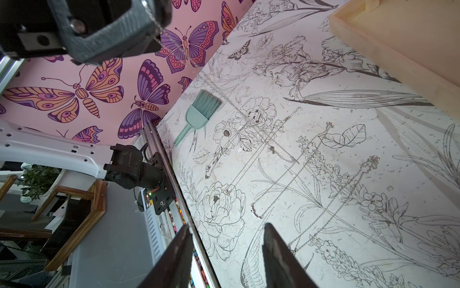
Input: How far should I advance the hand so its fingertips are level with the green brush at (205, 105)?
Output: The green brush at (205, 105) lies ahead of the gripper tips, along the gripper axis, by 0.436 m.
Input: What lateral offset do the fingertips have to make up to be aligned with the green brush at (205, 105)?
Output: The side-to-side move that centers the gripper on the green brush at (205, 105) is 0.068 m to the left.
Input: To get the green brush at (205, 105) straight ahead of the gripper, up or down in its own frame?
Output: In gripper coordinates, pointing straight at the green brush at (205, 105) requires the gripper to move down.
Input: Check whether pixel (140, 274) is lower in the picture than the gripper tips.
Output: Yes.
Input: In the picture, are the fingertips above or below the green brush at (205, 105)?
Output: The fingertips appear below the green brush at (205, 105) in the picture.
